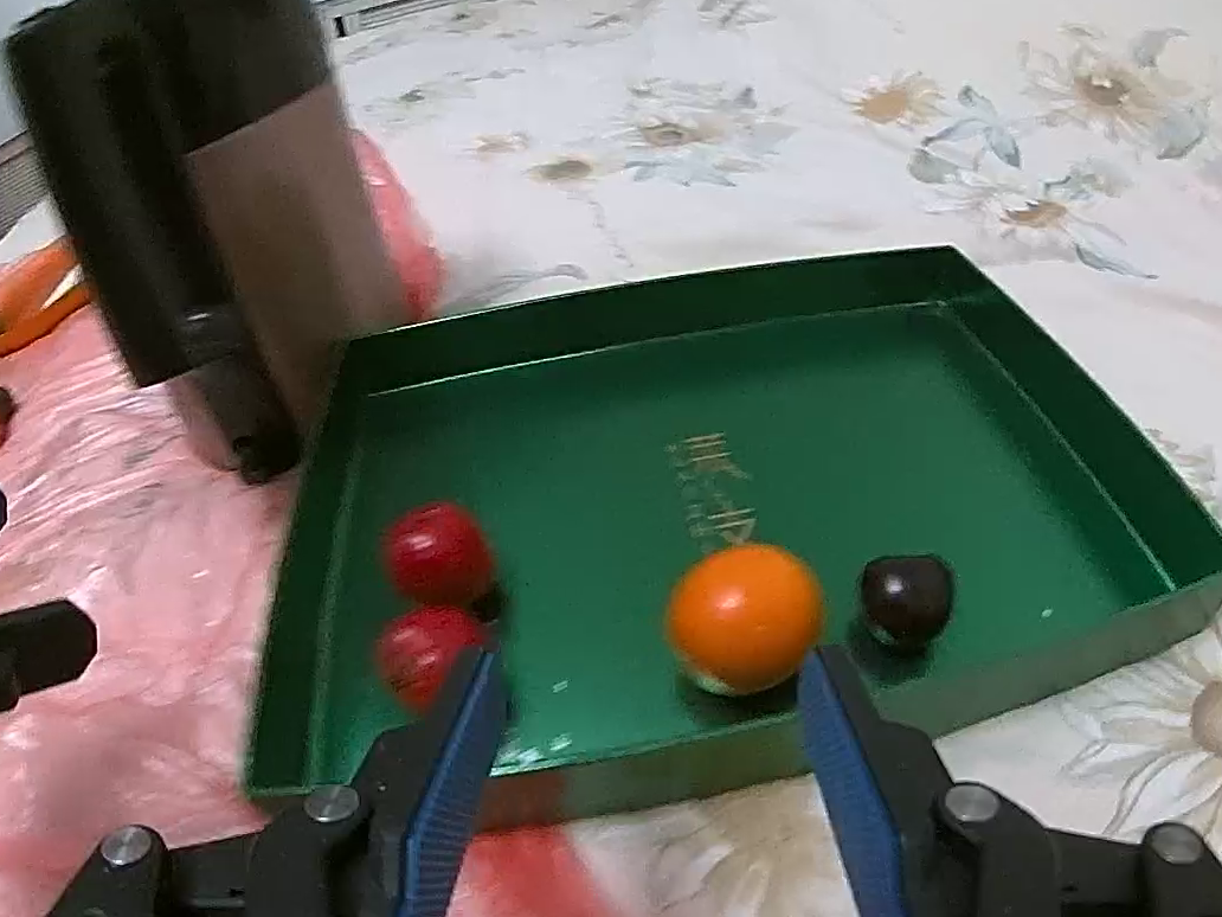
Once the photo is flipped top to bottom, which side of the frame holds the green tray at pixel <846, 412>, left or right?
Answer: right
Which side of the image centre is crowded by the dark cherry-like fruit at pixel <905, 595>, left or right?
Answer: right
